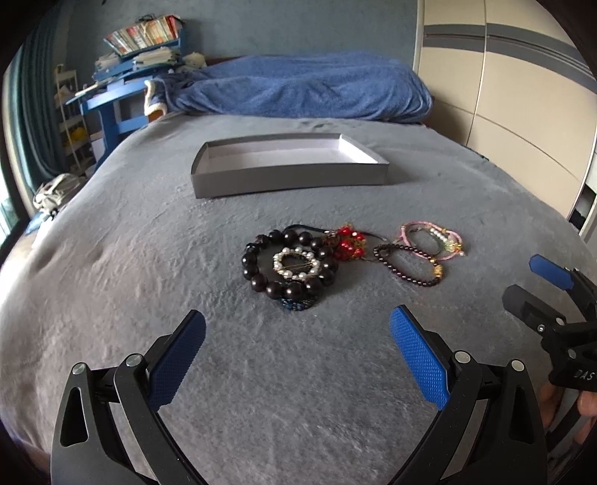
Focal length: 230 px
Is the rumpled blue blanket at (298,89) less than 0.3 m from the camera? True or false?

False.

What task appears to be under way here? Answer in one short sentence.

The grippers seem to be about to put the beaded jewellery into the empty box.

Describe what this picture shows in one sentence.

Several beaded bracelets lie on a grey-covered bed in front of an empty grey box, with black and blue gripper jaws in the foreground and a rumpled blue blanket behind.

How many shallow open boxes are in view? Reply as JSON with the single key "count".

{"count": 1}

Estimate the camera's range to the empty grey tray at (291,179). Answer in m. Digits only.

0.303

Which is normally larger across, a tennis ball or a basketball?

A basketball

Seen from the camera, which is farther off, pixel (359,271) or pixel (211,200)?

pixel (211,200)

